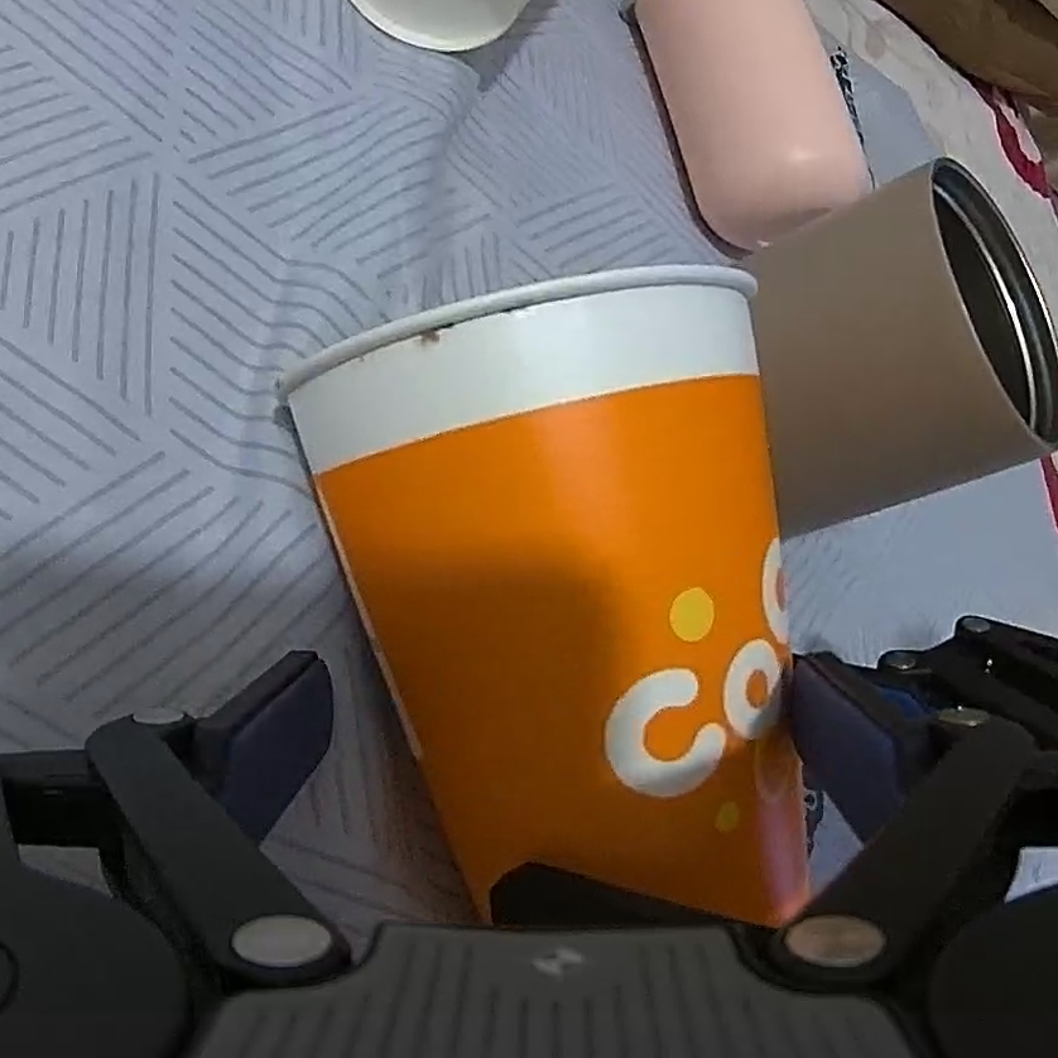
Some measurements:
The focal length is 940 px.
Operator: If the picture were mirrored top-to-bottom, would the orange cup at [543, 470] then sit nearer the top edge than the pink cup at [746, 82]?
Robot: yes
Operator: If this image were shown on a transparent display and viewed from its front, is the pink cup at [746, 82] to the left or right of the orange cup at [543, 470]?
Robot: right
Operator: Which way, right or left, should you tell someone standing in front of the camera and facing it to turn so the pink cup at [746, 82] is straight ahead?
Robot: left
